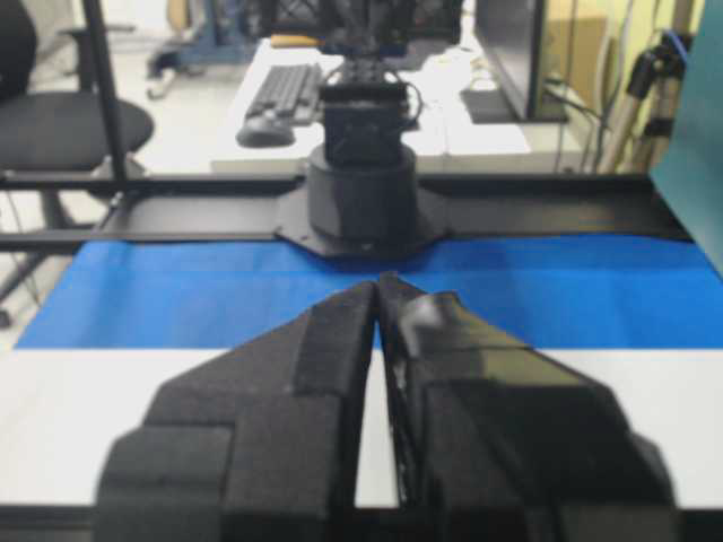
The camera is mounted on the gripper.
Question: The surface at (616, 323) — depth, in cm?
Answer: 68.3

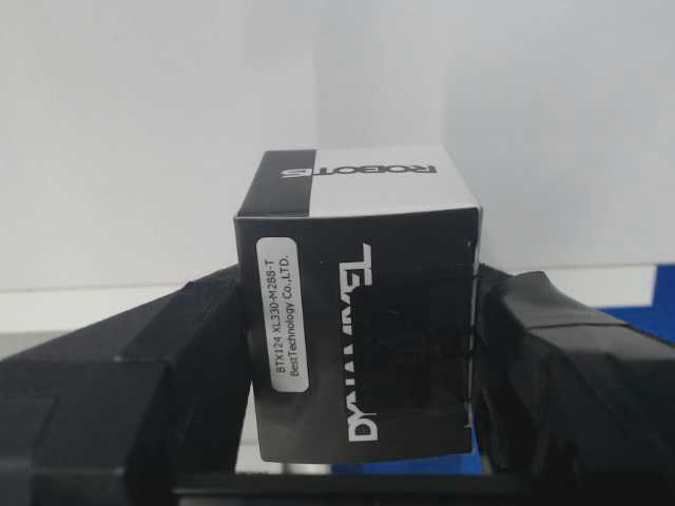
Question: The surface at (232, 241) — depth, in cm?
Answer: 22.8

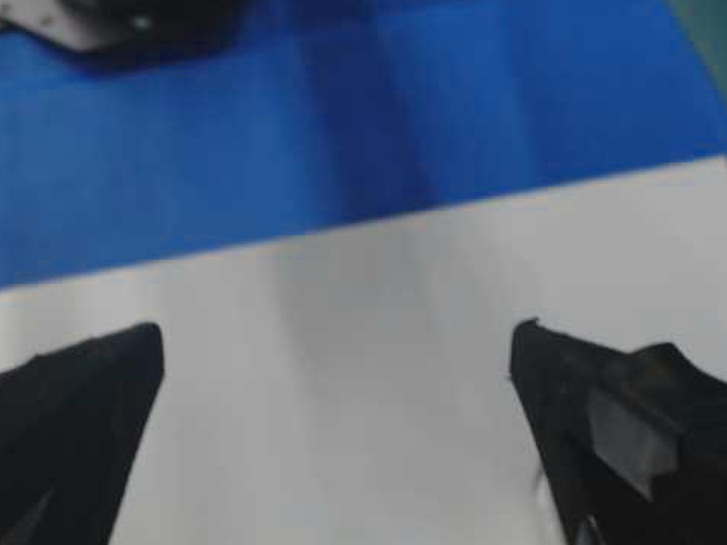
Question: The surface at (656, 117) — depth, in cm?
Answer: 64.3

